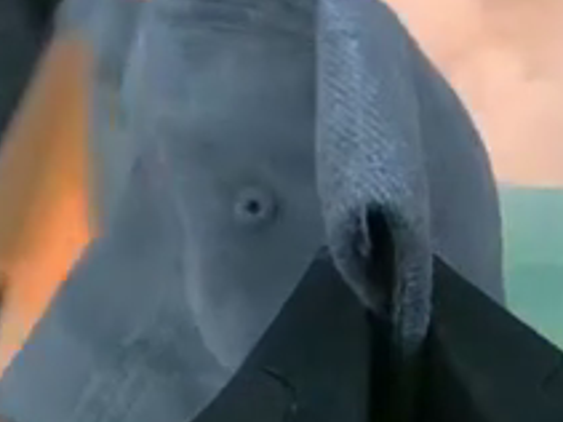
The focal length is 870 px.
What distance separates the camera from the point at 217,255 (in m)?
0.135

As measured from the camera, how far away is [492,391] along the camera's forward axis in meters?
0.070

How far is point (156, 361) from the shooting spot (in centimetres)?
14.8

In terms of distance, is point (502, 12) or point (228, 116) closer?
point (228, 116)

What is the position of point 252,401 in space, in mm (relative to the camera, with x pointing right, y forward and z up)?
(-2, 69, -15)

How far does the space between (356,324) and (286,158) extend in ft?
0.160

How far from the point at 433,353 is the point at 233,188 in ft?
0.192

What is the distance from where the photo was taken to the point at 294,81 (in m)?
0.126

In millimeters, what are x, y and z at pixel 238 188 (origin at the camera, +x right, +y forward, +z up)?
(-6, 132, 4)

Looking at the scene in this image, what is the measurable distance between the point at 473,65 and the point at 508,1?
65 millimetres

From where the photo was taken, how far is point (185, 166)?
13.6 cm

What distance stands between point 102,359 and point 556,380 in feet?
0.319

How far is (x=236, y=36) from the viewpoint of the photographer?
130 mm

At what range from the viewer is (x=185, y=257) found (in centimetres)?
14.0

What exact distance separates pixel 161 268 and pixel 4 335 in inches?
16.73

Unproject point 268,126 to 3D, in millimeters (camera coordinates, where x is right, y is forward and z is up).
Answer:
(-2, 129, 13)

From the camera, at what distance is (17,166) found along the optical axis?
534 millimetres

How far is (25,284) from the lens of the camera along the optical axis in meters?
0.506
